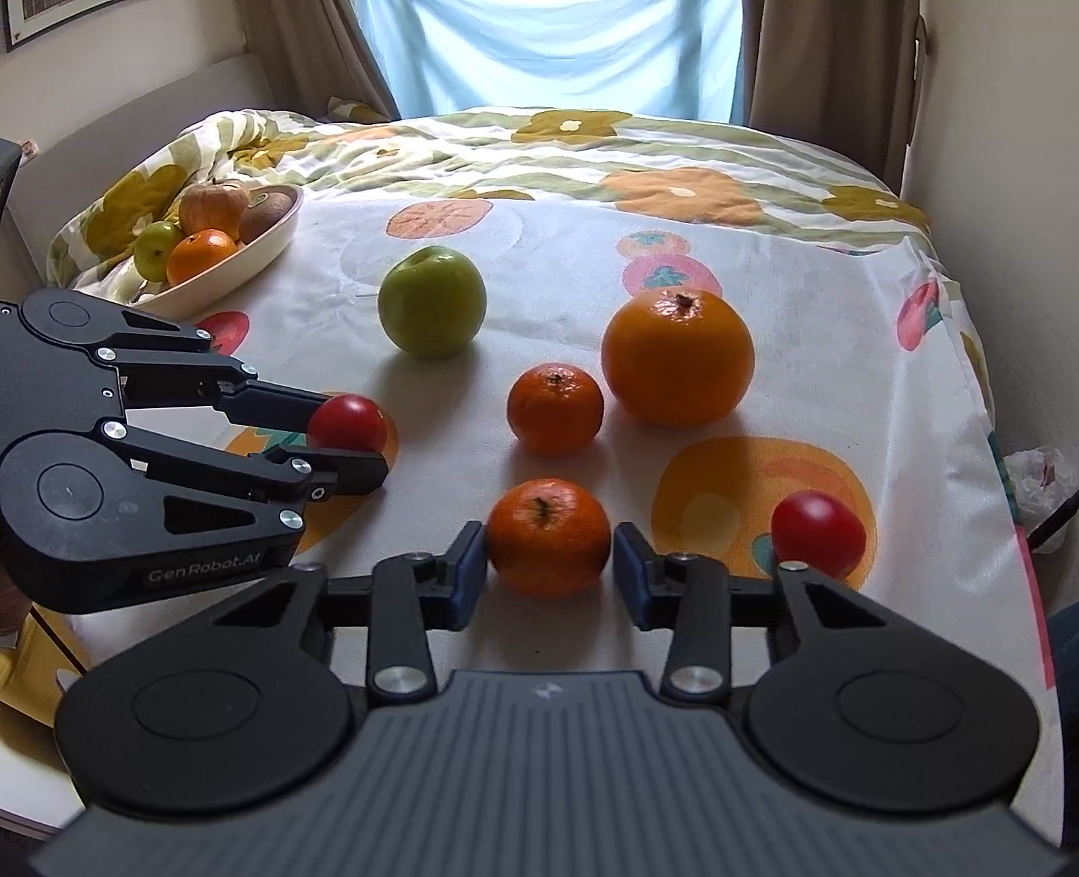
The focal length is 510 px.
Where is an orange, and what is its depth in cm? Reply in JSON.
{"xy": [680, 357], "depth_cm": 17.7}
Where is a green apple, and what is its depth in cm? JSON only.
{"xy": [432, 297], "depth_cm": 21.5}
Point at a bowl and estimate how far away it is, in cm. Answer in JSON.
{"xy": [181, 303], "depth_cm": 28.0}
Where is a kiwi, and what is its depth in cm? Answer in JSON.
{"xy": [268, 208], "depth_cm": 32.9}
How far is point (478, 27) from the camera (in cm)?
128.8
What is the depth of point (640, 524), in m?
0.174
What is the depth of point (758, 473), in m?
0.184
